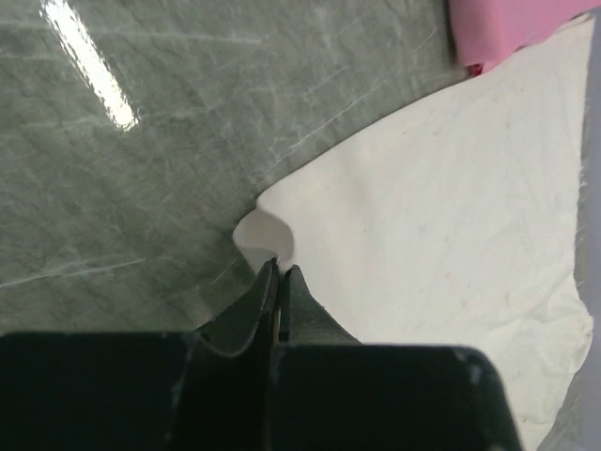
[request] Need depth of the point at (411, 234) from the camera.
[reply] About 11.8 inches
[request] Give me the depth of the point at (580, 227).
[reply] About 20.2 inches
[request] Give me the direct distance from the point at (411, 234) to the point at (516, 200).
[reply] About 6.5 inches
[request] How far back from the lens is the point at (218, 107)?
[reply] About 7.5 inches
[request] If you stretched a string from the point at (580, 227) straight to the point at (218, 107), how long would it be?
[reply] About 21.6 inches
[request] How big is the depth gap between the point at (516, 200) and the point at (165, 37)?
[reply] About 8.4 inches
